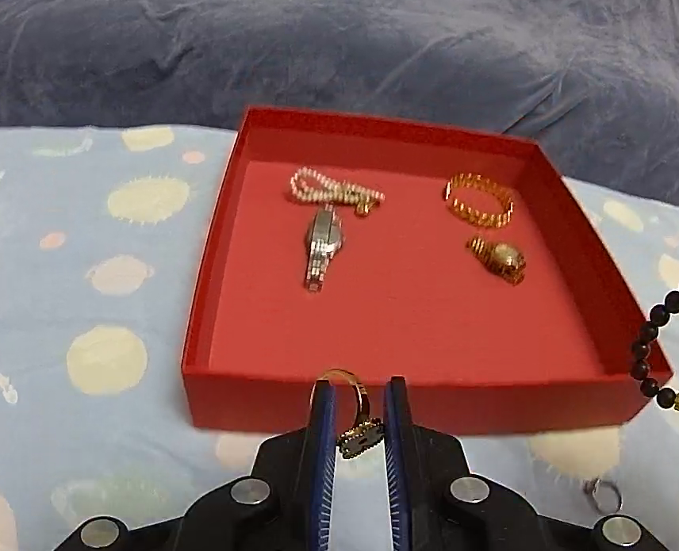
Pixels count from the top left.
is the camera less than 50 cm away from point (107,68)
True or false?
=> False
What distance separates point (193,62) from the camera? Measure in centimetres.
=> 74.6 cm
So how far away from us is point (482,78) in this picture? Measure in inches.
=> 30.8 in
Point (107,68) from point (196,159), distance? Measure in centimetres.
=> 53.0 cm
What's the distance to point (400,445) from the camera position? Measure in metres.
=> 0.091 m
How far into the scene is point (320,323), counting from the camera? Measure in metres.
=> 0.275 m
